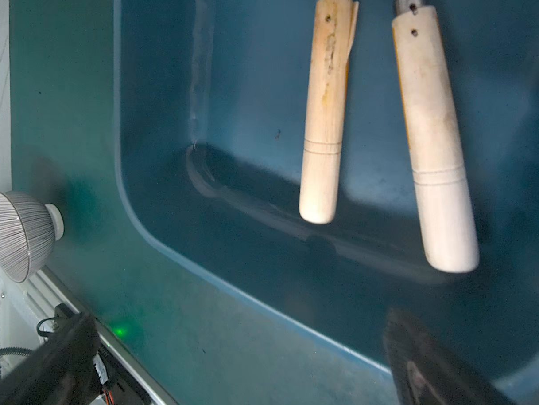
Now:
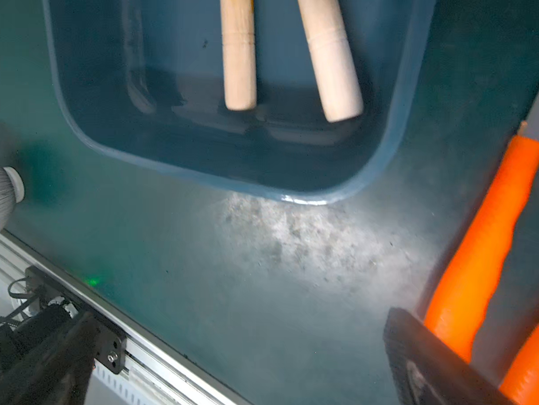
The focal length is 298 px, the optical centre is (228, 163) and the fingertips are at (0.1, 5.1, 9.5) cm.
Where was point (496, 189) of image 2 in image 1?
out of view
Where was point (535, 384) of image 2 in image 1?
out of view
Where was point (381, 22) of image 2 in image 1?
[515, 159]
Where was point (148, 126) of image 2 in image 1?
[202, 216]
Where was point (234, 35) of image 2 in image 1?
[320, 145]
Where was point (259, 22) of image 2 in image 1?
[350, 128]
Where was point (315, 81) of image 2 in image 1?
[417, 216]
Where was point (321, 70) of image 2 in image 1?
[430, 210]
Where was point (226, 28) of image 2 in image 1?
[313, 135]
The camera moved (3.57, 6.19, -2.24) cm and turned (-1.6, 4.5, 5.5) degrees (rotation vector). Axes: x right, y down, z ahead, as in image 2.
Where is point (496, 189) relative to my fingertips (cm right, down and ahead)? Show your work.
Same point in image 1: out of view, so can't triangulate
Estimated depth ≈ 17.6 cm
Right of the camera = (x - centre x) × depth / focal length = (496 - 228) × 17.6 / 298 = 15.8 cm
Down from the camera = (y - centre y) × depth / focal length = (189 - 163) × 17.6 / 298 = 1.5 cm
From the fingertips = (right, down, depth) - fingertips = (15.8, 1.5, 17.6) - (0.1, 5.1, 9.5) = (15.7, -3.6, 8.1) cm
Would closing now pinch that exact spot? no
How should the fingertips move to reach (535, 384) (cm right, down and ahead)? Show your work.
Same point in image 1: out of view, so can't triangulate
Estimated depth ≈ 18.1 cm
Right of the camera ≈ 18.7 cm
Down from the camera ≈ 12.6 cm
From the fingertips = (right, down, depth) - fingertips = (18.7, 12.6, 18.1) - (0.1, 5.1, 9.5) = (18.6, 7.5, 8.6) cm
Would closing now pinch that exact spot? no
